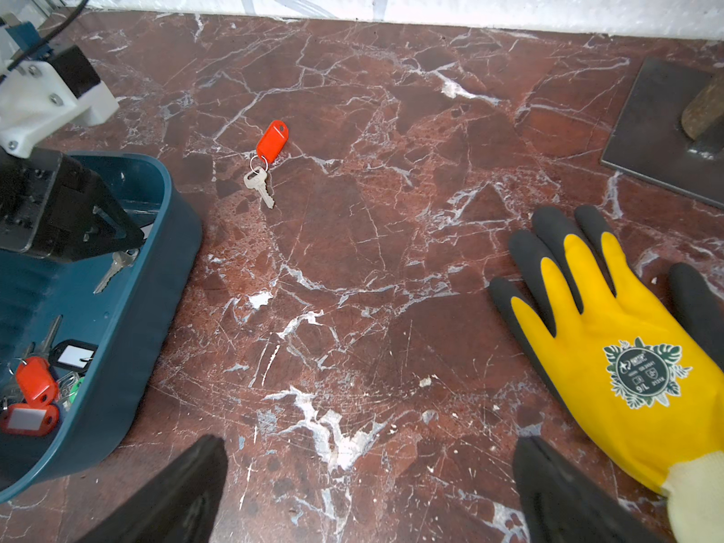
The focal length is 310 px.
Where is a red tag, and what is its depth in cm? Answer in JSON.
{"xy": [271, 144], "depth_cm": 32.7}
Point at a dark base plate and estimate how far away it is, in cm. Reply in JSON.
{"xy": [721, 178], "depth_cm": 26.3}
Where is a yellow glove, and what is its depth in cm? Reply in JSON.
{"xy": [648, 394], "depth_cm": 19.2}
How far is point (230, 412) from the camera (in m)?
0.243
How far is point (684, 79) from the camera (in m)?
0.304
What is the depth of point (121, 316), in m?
0.213
